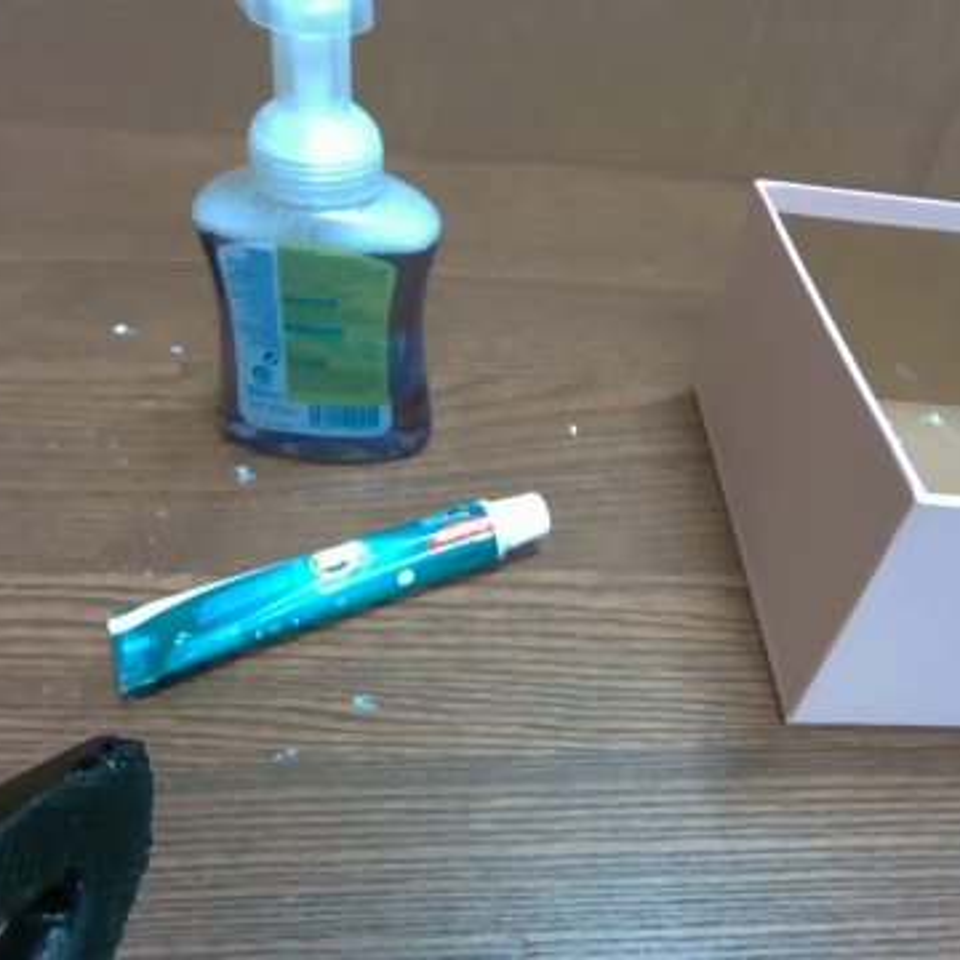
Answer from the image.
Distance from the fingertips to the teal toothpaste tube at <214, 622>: 200 millimeters.
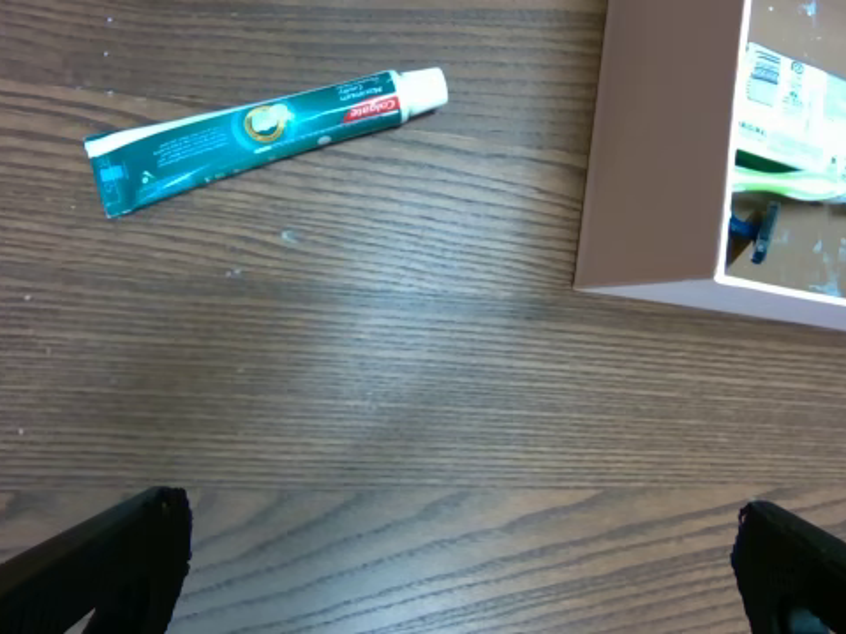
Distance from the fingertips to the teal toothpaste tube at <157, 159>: 200 millimeters.
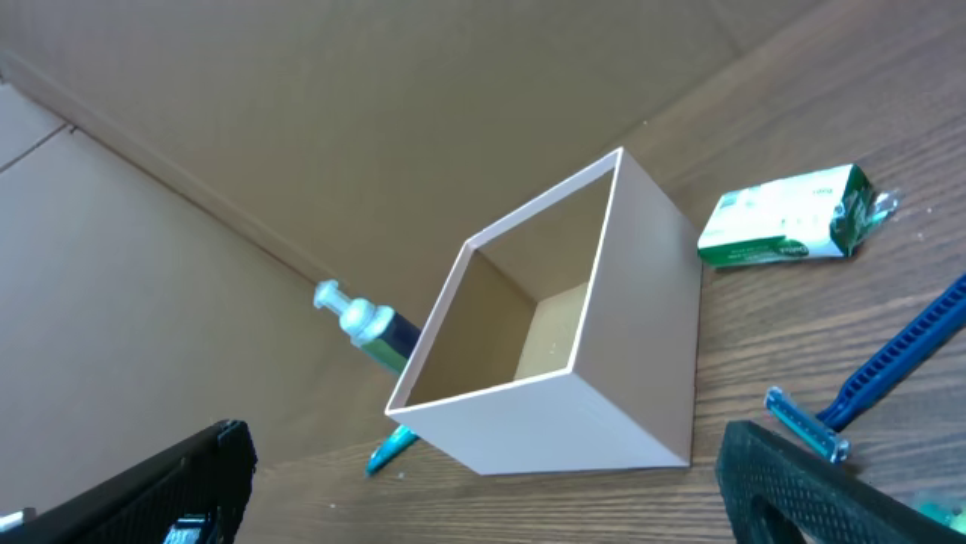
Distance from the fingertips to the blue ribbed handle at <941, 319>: 242 millimeters.
